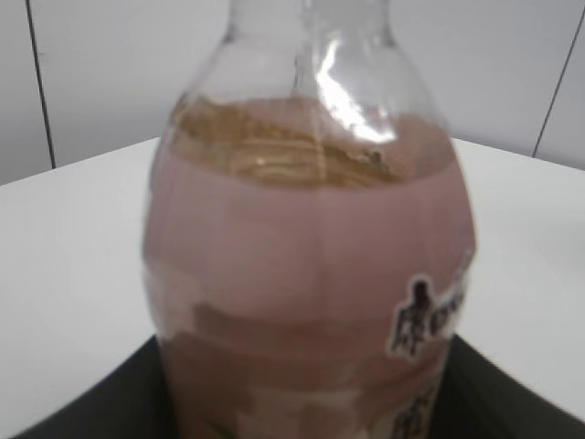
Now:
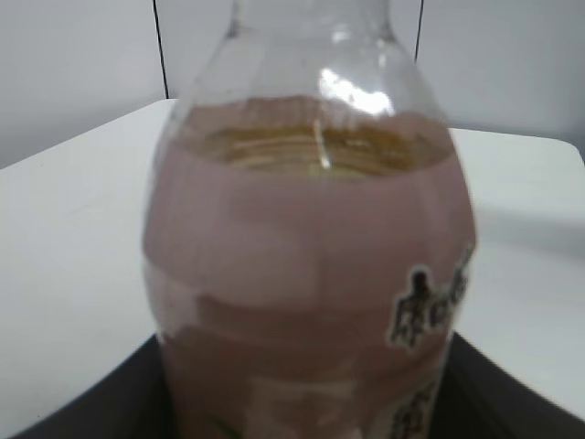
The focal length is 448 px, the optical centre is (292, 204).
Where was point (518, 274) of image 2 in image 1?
out of view
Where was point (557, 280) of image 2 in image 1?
out of view
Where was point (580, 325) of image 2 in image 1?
out of view
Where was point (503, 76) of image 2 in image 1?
out of view
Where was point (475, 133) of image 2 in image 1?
out of view
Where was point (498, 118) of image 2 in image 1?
out of view
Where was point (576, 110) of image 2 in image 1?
out of view
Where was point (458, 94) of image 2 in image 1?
out of view
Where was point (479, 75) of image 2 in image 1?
out of view
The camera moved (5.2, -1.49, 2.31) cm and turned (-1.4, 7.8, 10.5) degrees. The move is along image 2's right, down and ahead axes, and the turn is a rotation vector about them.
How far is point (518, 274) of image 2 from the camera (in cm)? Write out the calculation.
Same point in image 1: out of view, so can't triangulate
Depth ≈ 27.5 cm
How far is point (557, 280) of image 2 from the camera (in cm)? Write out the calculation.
Same point in image 1: out of view, so can't triangulate
Depth ≈ 27.1 cm
